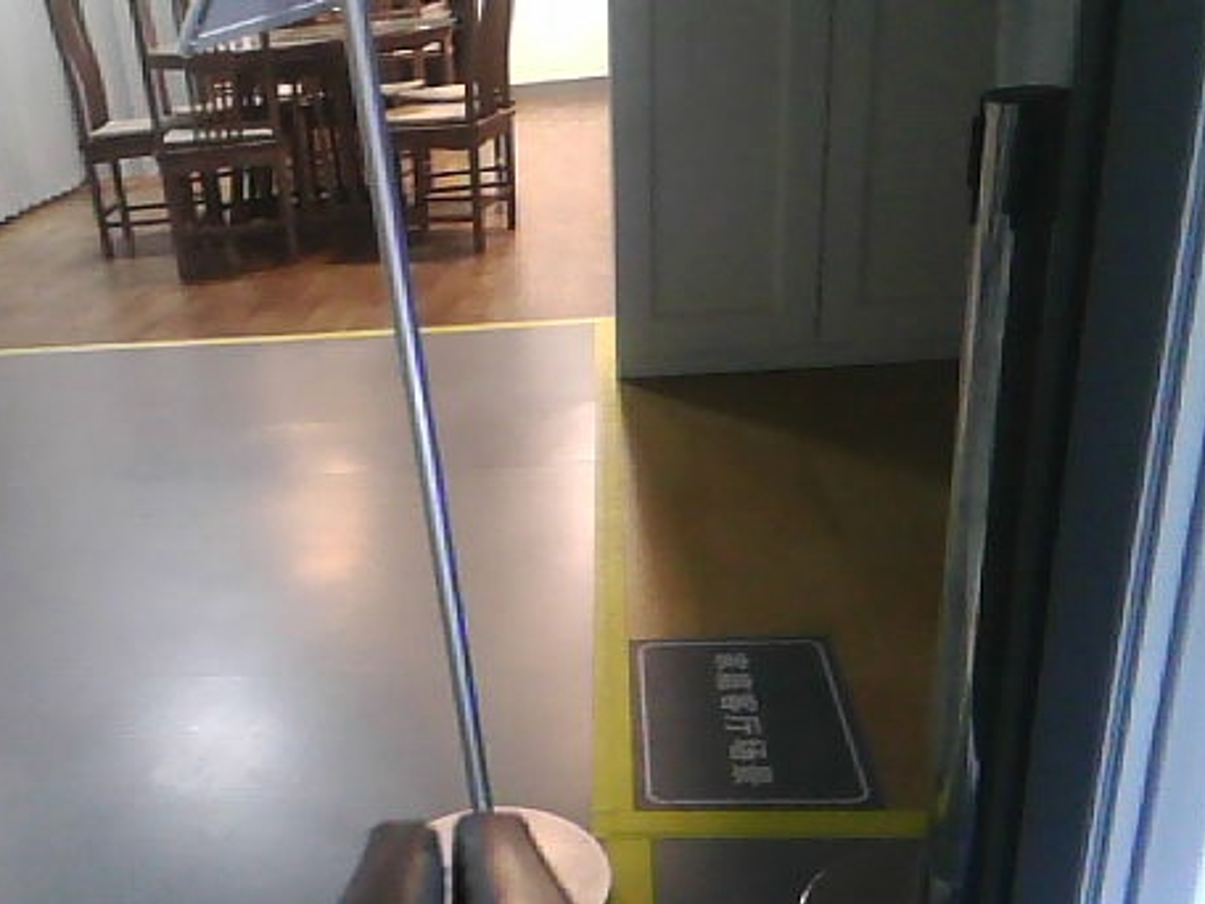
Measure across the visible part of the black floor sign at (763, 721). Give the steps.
Real size ≈ 27.6 cm
Edges: (638, 724), (850, 720)
Size in the image = √((850 - 638)² + (724 - 720)²) = 212 px
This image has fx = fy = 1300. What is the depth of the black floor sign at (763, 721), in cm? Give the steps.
Depth = focal length × real size / size in the image = 1300 × 27.6 / 212 = 169.2 cm
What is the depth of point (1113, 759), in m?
0.578
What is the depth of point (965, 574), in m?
1.148
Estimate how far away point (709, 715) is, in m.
1.781
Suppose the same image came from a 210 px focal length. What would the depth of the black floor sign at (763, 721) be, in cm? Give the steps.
Depth = focal length × real size / size in the image = 210 × 27.6 / 212 = 27.3 cm
